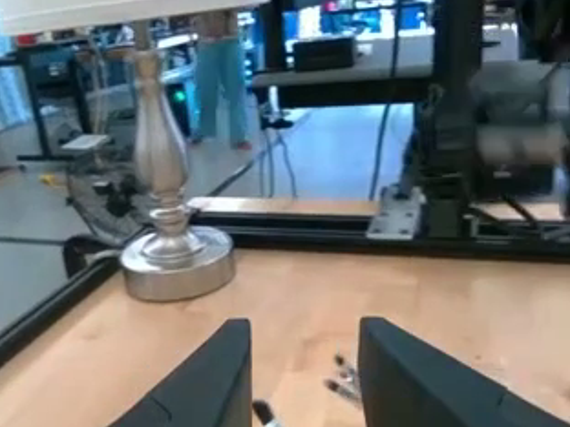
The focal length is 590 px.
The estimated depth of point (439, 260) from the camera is 66.4 centimetres.
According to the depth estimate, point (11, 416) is 45.2 centimetres from the camera.
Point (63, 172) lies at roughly 449.0 centimetres from the camera.
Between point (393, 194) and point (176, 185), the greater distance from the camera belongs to point (393, 194).
